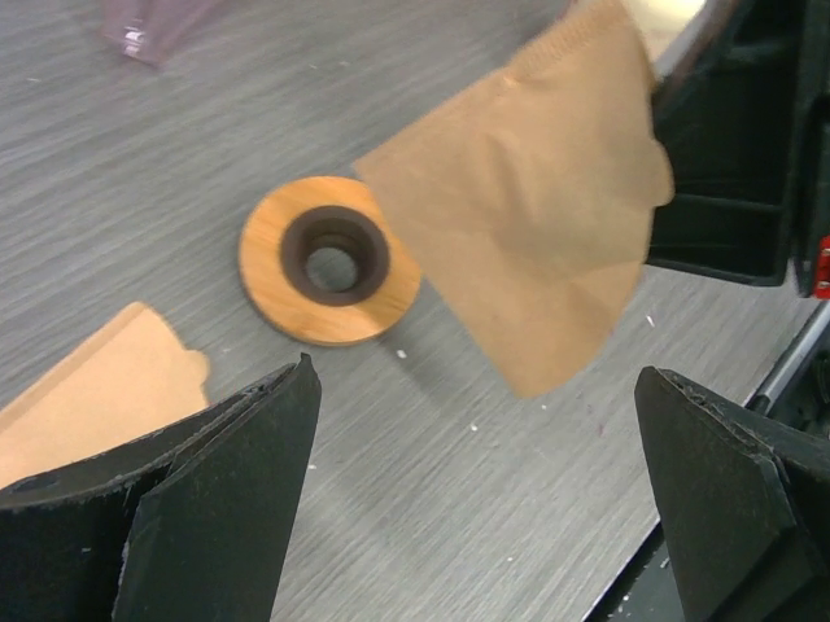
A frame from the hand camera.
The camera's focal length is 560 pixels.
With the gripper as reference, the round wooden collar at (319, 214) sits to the left.
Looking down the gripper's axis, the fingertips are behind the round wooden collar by seventeen centimetres.
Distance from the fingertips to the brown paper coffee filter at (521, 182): six centimetres.
